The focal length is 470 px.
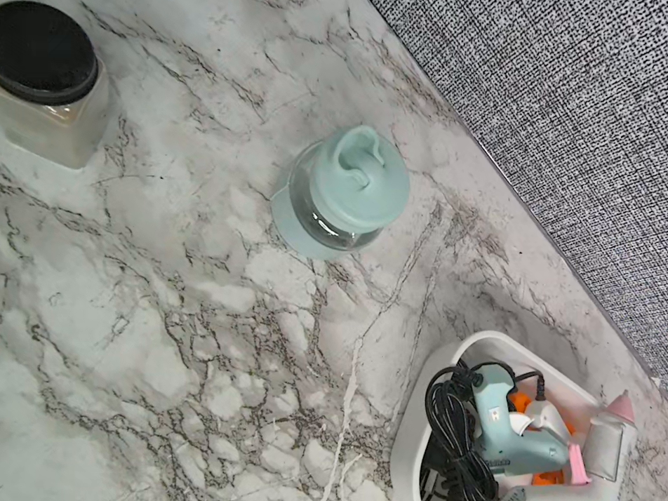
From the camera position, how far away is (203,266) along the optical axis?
377 millimetres

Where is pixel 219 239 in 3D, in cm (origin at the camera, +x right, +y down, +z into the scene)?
(-8.0, -0.7, 38.4)

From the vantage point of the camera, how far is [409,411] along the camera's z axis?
1.301 feet

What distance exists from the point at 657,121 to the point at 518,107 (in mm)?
135

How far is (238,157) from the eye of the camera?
39.8cm

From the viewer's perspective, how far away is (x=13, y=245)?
342mm

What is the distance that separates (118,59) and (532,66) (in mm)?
343

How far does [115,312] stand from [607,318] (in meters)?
0.525

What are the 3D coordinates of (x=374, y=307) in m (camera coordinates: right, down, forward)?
(0.040, 0.049, 0.422)

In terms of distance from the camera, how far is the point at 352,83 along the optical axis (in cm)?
44.5

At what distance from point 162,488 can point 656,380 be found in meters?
0.589

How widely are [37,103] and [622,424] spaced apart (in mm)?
481

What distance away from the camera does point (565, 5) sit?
0.376 m

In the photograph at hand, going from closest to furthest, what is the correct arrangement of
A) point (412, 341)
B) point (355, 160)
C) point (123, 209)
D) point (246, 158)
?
point (355, 160) → point (123, 209) → point (246, 158) → point (412, 341)

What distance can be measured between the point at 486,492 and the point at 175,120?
35.0cm

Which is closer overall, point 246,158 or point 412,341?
point 246,158

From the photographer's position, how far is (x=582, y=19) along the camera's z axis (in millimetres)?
374

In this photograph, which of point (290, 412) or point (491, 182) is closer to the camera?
point (290, 412)

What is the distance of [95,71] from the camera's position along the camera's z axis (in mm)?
273

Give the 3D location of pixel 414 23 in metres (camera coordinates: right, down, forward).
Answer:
(0.085, -0.214, 0.474)

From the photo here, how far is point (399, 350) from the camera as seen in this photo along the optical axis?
0.426 m

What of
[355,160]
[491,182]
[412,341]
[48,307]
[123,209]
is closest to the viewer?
[355,160]
